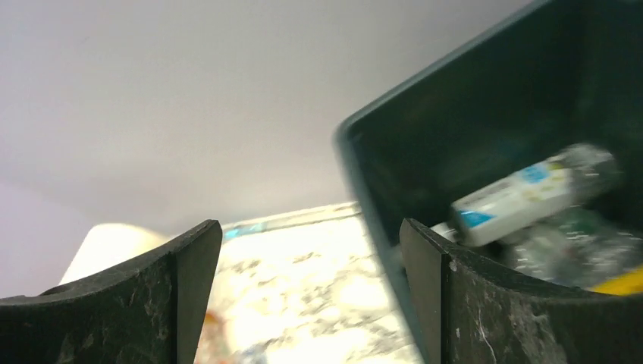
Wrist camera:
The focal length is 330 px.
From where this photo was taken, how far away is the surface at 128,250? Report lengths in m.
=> 0.615m
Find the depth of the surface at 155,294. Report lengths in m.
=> 0.091m
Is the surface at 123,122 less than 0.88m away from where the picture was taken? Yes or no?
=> Yes
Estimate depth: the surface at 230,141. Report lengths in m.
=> 0.563m
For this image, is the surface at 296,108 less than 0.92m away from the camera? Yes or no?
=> Yes
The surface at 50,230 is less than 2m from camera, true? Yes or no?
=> Yes
